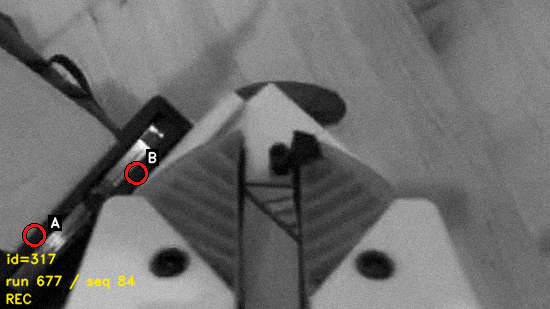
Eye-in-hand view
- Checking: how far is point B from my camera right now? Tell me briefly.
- It's roughly 7.6 inches from the lens.
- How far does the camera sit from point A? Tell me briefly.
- I'd estimate 7.3 inches.
